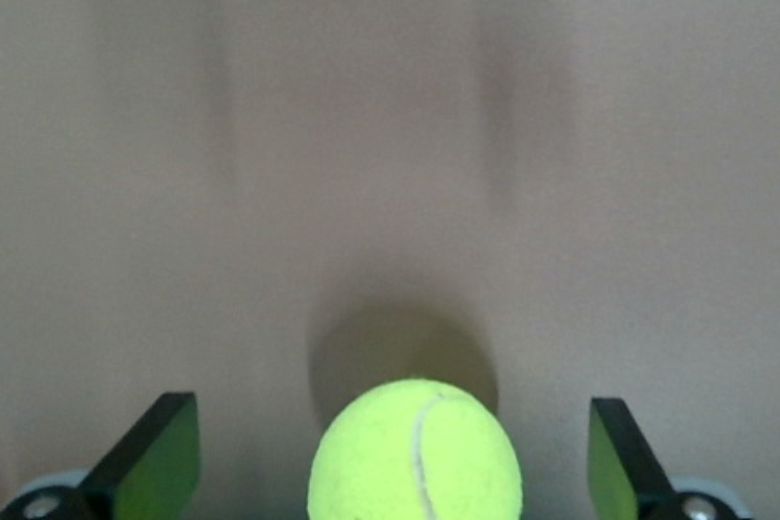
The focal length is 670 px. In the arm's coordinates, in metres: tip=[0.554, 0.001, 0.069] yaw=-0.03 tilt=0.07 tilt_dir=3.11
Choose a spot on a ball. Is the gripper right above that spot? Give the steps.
Ball: at (414, 482)
Spot straight below the gripper: (425, 316)
Gap right in the image ~ 0.002 m
Gap up in the image ~ -0.026 m
Image right, in the arm's axes = (cos(yaw), sin(yaw)) = (cos(-0.03), sin(-0.03)) = (1.000, -0.030)
Image up, in the arm's axes = (-sin(yaw), cos(yaw)) = (0.030, 1.000)
Move = gap right * image right + gap up * image up = 0.002 * (1.000, -0.030) + (-0.026) * (0.030, 1.000) = (0.001, -0.026) m
New position = tip + move = (0.554, 0.001) + (0.001, -0.026) = (0.555, -0.025) m
Length of the move = sqrt(0.001**2 + (-0.026)**2) = 0.026 m
Lined up (within 0.02 m)? 0.026 >= 0.02, so no
